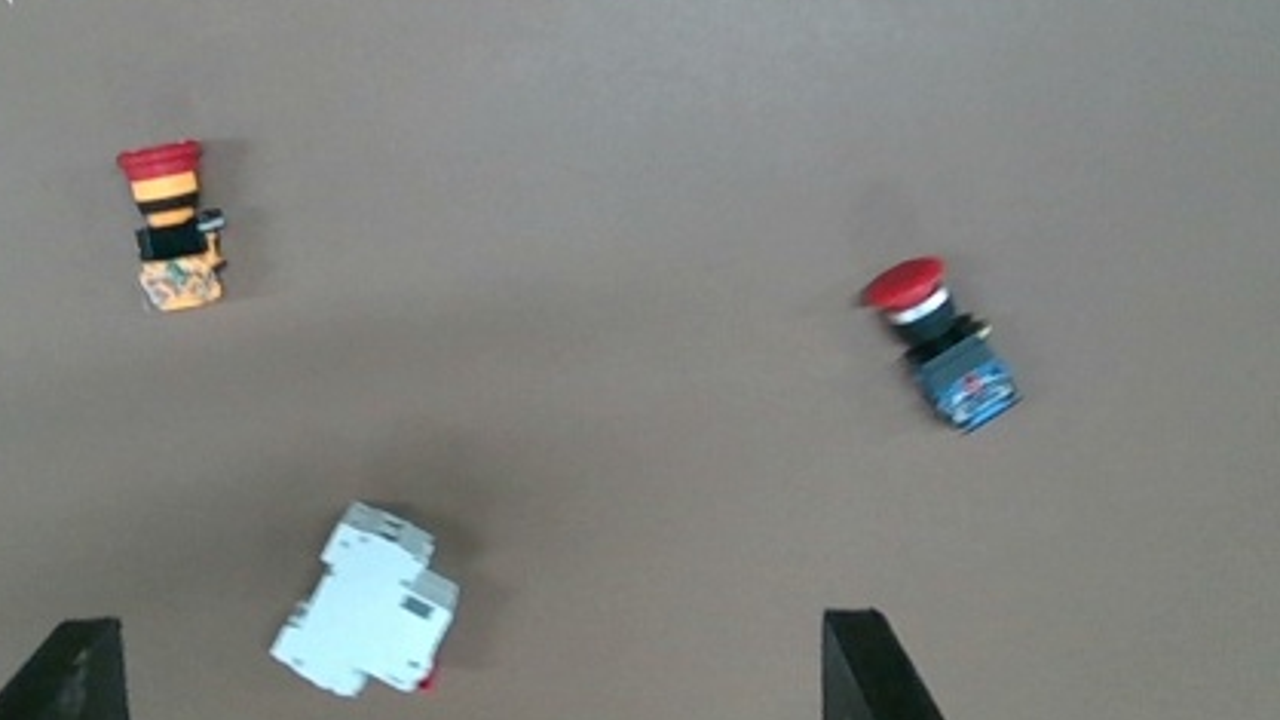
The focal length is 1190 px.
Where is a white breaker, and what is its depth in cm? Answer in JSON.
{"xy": [365, 598], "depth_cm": 55.1}
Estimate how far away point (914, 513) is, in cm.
58.1
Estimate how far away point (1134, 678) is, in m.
0.58
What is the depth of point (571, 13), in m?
0.57
